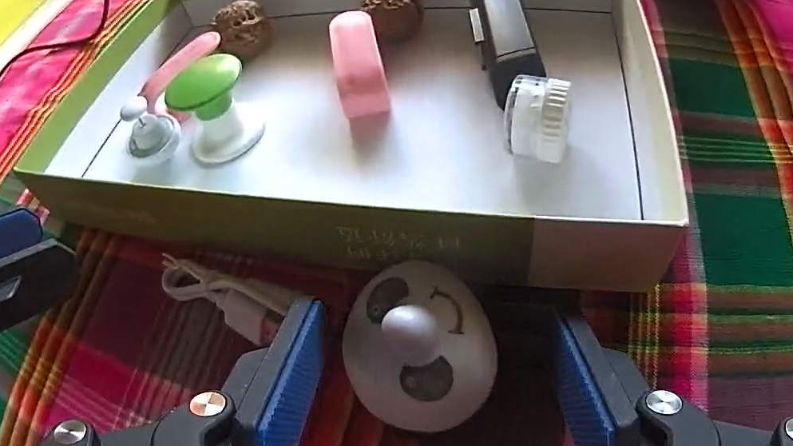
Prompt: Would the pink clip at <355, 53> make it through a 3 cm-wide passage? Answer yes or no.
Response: yes

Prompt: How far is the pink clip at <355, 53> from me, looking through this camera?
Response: 17.7 cm

